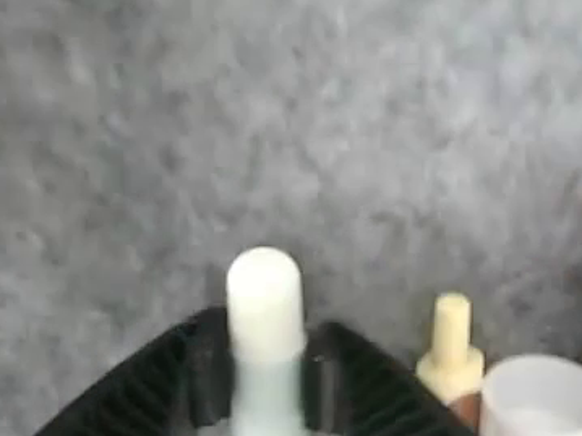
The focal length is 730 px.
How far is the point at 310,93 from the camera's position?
10.3 cm

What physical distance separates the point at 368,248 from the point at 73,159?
4.7 cm

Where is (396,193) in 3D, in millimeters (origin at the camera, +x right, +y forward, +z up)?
(16, 109, 4)

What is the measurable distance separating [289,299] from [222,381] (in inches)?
0.64

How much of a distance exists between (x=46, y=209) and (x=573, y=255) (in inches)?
3.20

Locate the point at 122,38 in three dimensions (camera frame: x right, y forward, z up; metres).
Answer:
(-0.023, 0.101, 0.025)

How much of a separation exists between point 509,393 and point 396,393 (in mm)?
20

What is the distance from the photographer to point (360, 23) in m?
0.098

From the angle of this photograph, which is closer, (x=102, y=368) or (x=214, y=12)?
(x=214, y=12)

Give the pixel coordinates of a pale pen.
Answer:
(265,290)

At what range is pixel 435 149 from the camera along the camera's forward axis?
106 mm

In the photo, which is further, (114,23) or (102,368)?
(102,368)

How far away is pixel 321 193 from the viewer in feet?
0.360

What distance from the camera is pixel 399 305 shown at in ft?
0.385

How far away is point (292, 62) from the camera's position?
101 millimetres

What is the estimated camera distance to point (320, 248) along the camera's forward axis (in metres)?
0.114

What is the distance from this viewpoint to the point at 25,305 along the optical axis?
4.77 inches

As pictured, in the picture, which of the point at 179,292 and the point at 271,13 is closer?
the point at 271,13
